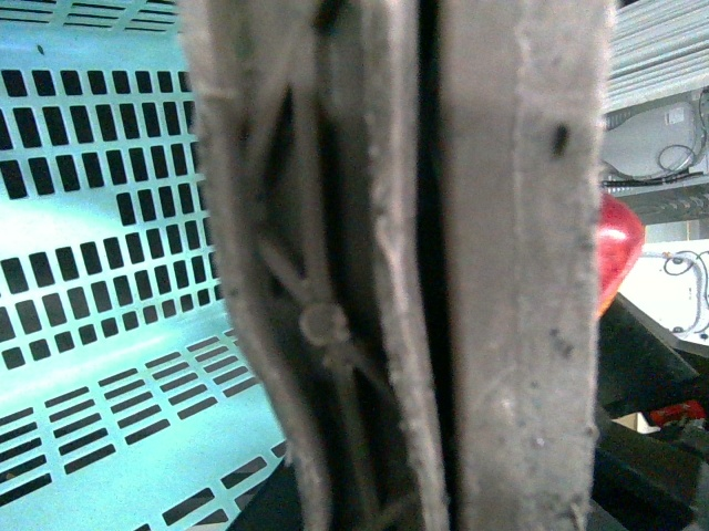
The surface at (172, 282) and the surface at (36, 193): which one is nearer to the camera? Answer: The surface at (36, 193).
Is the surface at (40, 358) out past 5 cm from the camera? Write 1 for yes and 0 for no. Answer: 1
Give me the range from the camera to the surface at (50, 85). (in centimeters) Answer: 10.1 cm.
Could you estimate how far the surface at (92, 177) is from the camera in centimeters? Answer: 11.0 cm.
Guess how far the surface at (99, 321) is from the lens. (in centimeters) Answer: 11.8 cm.
